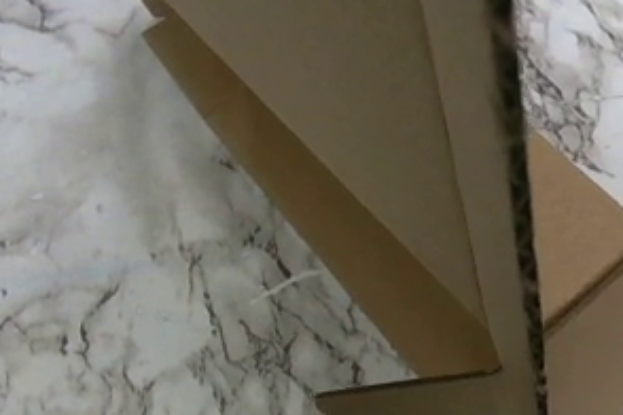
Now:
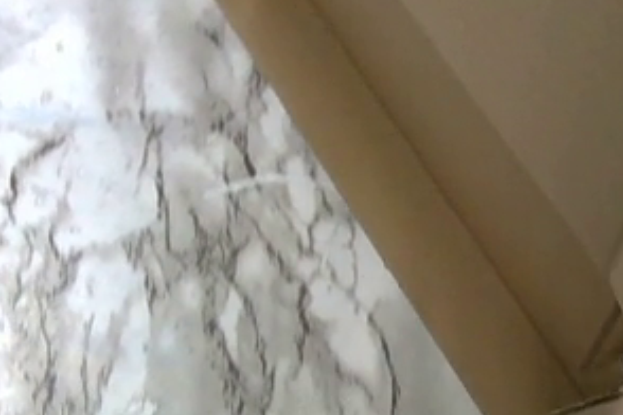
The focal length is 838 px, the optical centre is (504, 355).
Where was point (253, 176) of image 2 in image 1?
[288, 277]
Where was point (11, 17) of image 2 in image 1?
[55, 194]
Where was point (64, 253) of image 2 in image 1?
[138, 384]
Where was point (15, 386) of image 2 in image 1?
out of view
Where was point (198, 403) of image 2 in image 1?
out of view
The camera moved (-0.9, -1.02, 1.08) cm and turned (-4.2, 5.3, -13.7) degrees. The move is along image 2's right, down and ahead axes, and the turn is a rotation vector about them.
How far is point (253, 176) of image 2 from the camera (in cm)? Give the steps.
In image 1: (288, 277)
Lens distortion: small
Corrected for the turn = (288, 277) rotated by (4.2, -5.3, 13.7) degrees = (234, 151)
Parallax in y = 151 - 176 = -25 px
Pixels from centre = 151 - 355 = -204 px
Depth = (focal length * move down - pixels from centre * move ahead) / parallax = (838 * (-1.02) - (-204) * 1.08) / (-25) = (-854.76 - (-220.32)) / (-25) = -634.44 / (-25) = 25.4 cm
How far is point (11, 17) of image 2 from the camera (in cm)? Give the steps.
In image 1: (55, 194)
Lens distortion: too large to triangulate
Depth by eye: about 26.2 cm
